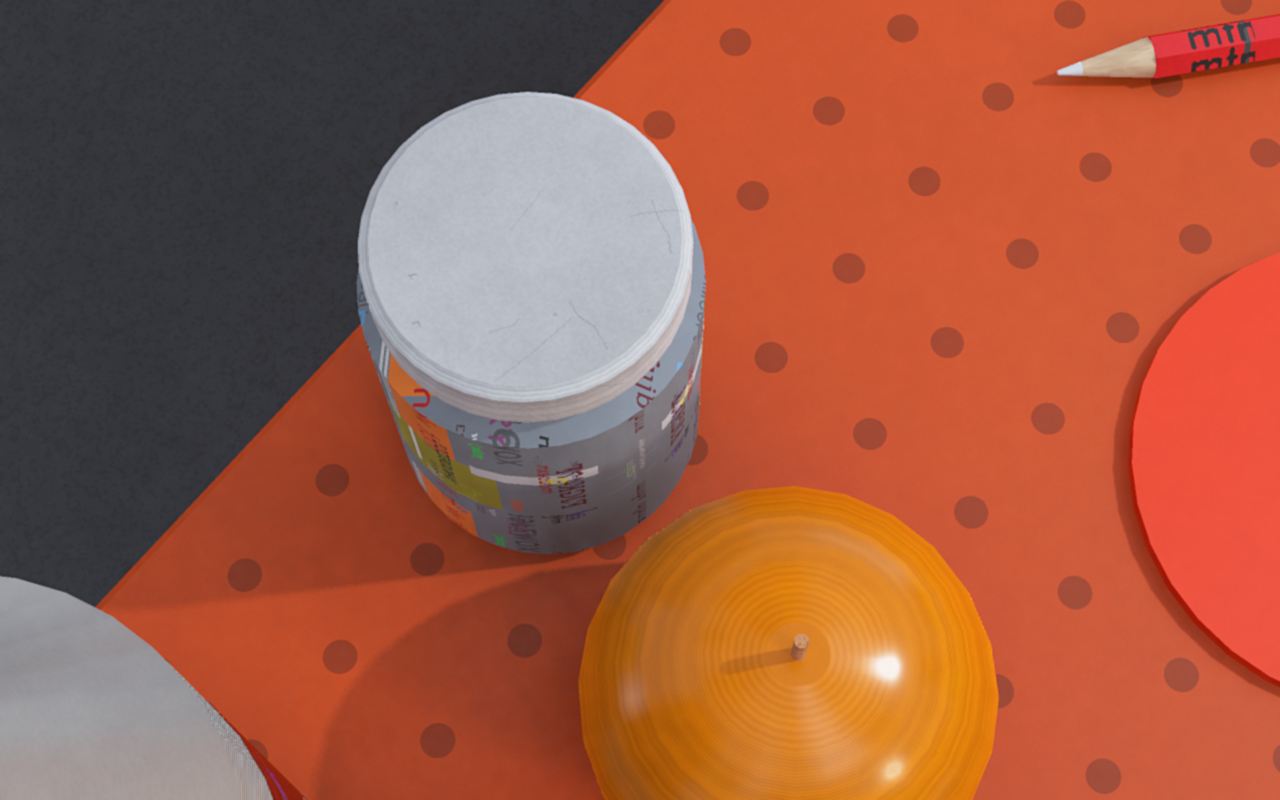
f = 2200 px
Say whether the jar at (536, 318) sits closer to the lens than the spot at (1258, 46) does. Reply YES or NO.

YES

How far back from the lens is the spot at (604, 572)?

18.3 in

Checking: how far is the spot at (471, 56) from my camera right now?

57.1 in

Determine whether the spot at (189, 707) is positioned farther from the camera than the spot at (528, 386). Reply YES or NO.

NO

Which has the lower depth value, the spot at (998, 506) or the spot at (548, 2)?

the spot at (998, 506)

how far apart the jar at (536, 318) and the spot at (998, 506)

5.4 in

